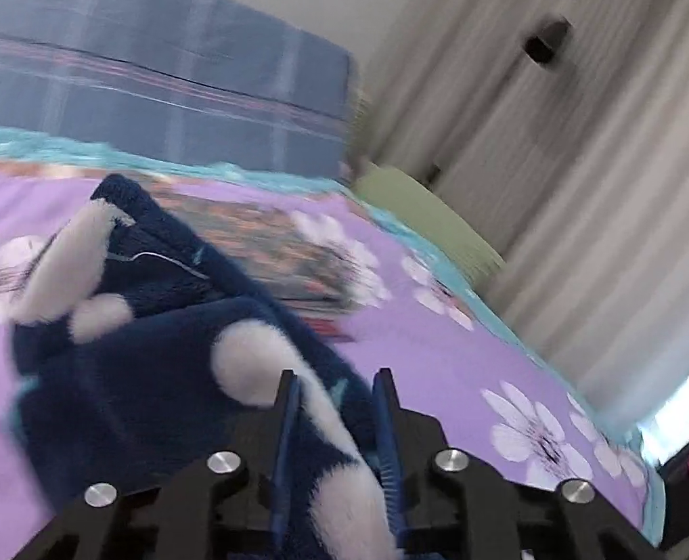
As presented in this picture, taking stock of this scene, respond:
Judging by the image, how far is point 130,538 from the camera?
5.6 cm

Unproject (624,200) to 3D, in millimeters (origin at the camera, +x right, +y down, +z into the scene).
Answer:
(822, -231, 1005)

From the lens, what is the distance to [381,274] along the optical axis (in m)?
0.835

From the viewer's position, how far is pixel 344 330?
0.540m

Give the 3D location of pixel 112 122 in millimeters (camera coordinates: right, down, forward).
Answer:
(-486, -331, 731)

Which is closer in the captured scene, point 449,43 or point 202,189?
point 202,189

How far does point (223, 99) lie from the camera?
95.1 cm

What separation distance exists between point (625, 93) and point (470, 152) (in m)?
0.568

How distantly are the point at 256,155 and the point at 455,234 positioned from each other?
590mm

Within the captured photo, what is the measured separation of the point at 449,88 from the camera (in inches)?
52.92

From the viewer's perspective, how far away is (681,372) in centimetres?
89.4

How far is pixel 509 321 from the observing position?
1.260 m

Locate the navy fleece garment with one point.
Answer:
(156, 380)

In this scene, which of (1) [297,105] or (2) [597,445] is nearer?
(2) [597,445]

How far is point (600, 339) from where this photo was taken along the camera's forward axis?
3.511ft

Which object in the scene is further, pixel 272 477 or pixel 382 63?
pixel 382 63

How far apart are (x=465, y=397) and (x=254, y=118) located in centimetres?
86.8

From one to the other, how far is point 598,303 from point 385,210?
27.99 inches
